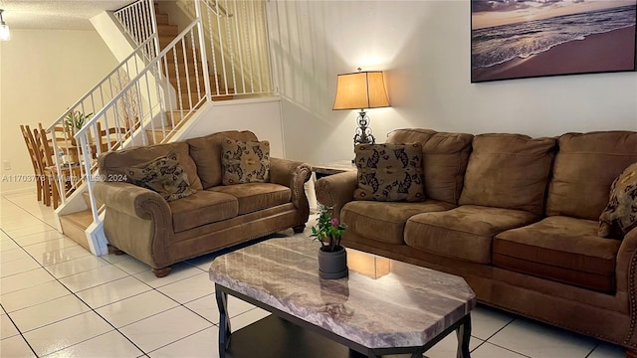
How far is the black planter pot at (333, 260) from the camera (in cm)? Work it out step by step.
Endpoints: (337, 246), (337, 279)
Physical size ≈ 13.8 cm
Size in the image = 279 − 246 = 33 px
Focal length ≈ 470 px
Distance from the camera = focal length × physical size / size in the image = 470 × 13.8 / 33 = 196.5 cm
